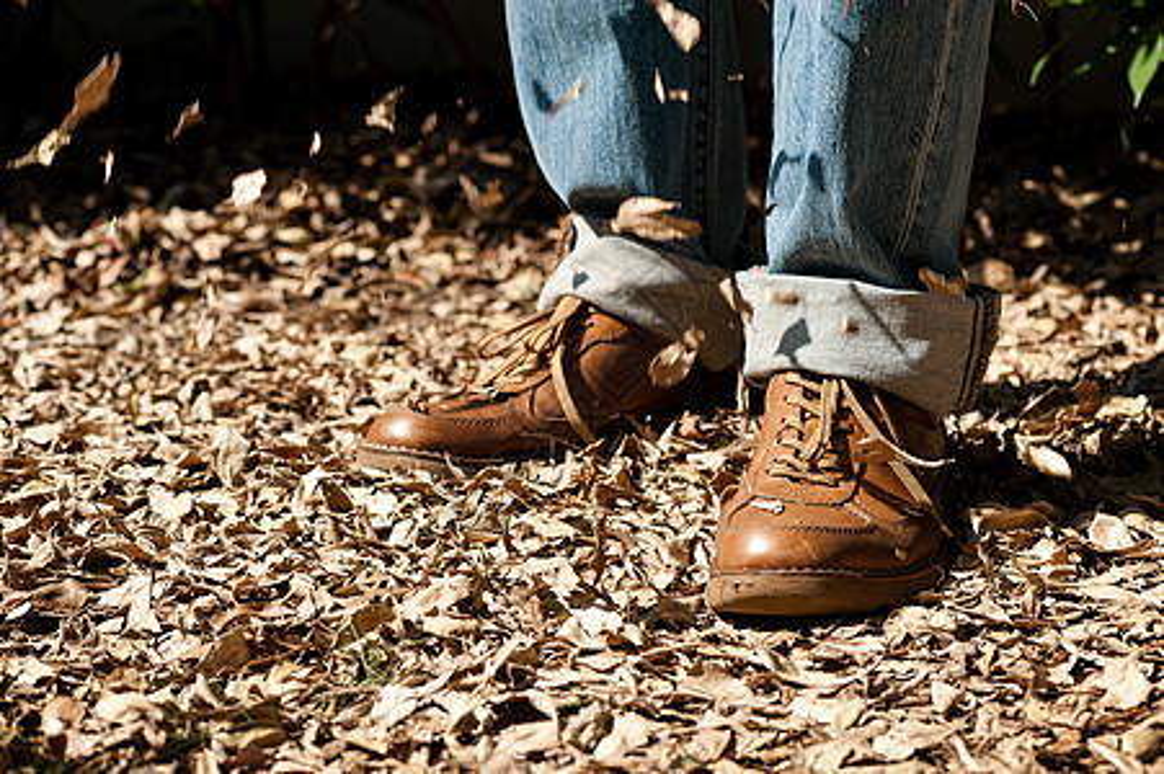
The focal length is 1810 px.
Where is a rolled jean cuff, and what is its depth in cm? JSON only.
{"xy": [871, 336], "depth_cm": 89.4}
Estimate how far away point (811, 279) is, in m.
0.90
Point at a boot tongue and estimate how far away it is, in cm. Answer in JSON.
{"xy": [814, 432], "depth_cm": 89.5}
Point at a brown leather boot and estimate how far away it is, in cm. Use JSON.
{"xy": [538, 396], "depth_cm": 102.3}
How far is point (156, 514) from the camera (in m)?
0.99
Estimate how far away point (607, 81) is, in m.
0.98
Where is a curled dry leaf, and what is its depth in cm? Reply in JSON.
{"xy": [654, 220], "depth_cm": 99.3}
